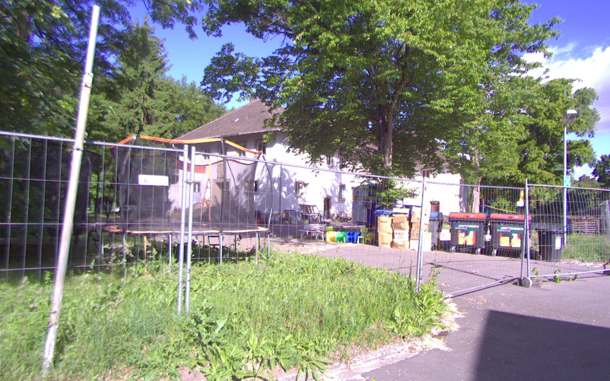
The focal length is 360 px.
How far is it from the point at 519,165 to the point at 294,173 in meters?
33.6

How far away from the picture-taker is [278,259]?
8568 millimetres

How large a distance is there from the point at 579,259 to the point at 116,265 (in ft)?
43.2

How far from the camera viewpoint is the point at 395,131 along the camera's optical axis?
56.4 ft

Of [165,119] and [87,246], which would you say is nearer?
[87,246]

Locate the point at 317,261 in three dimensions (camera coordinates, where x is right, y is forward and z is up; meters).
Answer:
(0.28, 7.99, -1.52)

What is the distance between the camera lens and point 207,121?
37.6 meters

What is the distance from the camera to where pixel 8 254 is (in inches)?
323

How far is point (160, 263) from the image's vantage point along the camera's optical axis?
6742mm

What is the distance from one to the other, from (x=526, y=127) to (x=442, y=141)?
144ft

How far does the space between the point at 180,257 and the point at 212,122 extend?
1208 inches

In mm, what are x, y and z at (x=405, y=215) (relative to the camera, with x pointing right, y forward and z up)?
(3889, 13967, -928)

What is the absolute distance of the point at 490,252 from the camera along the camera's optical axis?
40.4ft

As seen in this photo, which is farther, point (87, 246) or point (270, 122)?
point (270, 122)

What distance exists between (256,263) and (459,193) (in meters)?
51.1

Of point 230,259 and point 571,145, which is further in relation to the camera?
point 571,145

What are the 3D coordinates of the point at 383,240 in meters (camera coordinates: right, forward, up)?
(3.11, 14.23, -1.90)

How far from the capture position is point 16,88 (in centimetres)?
403

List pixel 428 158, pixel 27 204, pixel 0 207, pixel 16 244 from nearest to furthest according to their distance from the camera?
1. pixel 0 207
2. pixel 27 204
3. pixel 16 244
4. pixel 428 158

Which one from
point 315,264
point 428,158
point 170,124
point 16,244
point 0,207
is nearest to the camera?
point 0,207

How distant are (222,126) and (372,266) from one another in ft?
94.5

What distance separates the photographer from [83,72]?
2943 mm

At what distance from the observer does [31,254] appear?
333 inches
